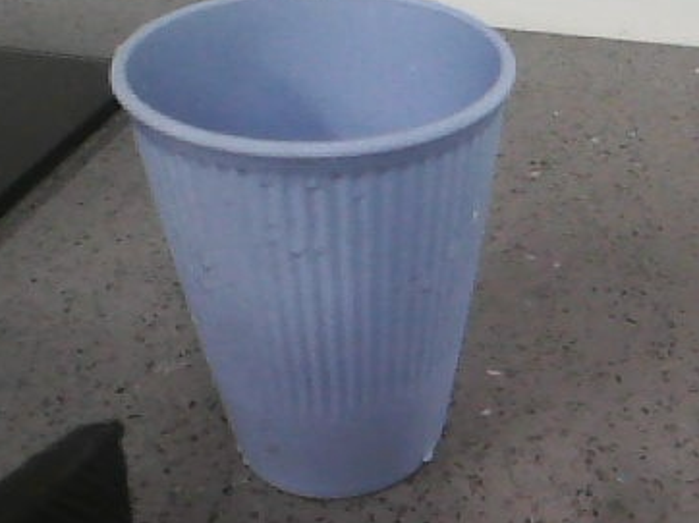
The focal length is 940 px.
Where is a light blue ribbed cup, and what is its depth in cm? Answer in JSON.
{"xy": [319, 124], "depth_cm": 23.9}
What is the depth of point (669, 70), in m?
0.455
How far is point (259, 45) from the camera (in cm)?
23.1
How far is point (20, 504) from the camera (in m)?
0.083
